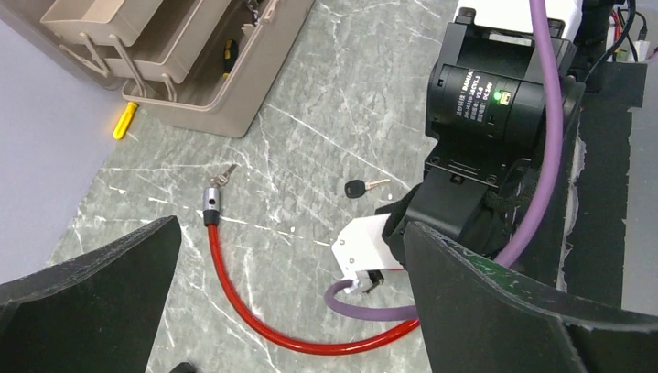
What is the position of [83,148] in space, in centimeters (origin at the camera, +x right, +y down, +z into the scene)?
(-46.3, -7.1, 71.5)

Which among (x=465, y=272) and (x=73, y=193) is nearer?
(x=465, y=272)

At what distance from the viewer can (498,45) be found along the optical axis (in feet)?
0.753

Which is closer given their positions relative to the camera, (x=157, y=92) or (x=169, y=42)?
(x=169, y=42)

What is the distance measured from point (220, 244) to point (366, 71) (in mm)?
357

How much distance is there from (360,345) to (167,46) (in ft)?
1.607

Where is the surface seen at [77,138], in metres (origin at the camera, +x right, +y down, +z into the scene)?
(-0.466, -0.088, 0.701)

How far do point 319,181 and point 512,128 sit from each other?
36.9 cm

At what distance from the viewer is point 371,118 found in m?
0.601

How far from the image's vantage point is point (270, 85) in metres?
0.683

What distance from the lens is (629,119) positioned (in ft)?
1.581

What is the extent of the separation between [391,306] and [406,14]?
48.0 cm

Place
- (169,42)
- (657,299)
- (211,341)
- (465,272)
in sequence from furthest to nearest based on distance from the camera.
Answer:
(169,42), (211,341), (657,299), (465,272)

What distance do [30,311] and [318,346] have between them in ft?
1.418

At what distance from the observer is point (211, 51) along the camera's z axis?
2.527 ft

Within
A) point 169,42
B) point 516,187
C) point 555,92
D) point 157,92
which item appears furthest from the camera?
point 157,92

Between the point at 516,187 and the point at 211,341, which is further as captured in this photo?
the point at 211,341

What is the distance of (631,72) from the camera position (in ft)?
1.657

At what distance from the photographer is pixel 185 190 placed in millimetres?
654

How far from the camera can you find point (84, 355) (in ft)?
0.278

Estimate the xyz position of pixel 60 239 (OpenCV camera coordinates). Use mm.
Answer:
(-493, 98, 695)

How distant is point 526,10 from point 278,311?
1.404ft

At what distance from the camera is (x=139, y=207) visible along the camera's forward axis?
0.667 meters
